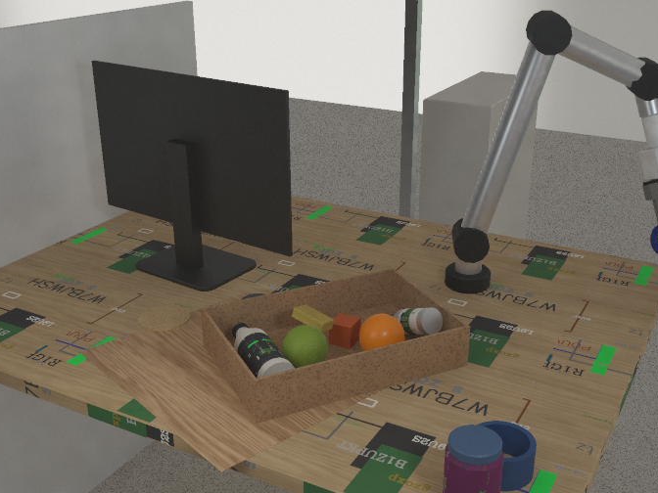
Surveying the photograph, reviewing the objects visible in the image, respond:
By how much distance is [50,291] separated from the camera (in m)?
1.653

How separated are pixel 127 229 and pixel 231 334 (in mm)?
629

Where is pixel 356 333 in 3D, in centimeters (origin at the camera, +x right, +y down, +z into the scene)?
(4.9, 15.3, 144.1)

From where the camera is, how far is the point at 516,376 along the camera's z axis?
1348mm

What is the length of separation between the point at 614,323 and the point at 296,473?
719 mm

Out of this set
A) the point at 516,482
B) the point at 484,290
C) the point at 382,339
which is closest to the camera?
the point at 516,482

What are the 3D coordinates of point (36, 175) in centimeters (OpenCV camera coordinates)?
(-63.8, -15.5, 180.4)

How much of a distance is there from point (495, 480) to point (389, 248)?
0.884 metres

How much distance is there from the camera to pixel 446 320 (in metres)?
1.405

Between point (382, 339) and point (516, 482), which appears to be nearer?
point (516, 482)

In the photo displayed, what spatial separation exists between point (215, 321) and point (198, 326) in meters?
0.094

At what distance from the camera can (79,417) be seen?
206.8 cm

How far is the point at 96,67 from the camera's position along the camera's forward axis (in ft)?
5.700

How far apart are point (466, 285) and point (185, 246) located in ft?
1.918

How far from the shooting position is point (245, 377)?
1.239 meters

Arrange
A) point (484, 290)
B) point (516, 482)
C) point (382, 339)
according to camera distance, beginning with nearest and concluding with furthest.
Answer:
point (516, 482), point (382, 339), point (484, 290)

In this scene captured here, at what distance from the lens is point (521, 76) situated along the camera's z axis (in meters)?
1.486

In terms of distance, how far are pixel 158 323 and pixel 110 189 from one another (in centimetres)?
45.7

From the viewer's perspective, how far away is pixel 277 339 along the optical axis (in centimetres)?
145.9

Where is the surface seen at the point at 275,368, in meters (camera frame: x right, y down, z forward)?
(-0.083, 0.189, 1.270)

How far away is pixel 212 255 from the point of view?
179.3 cm

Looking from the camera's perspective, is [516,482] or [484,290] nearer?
[516,482]
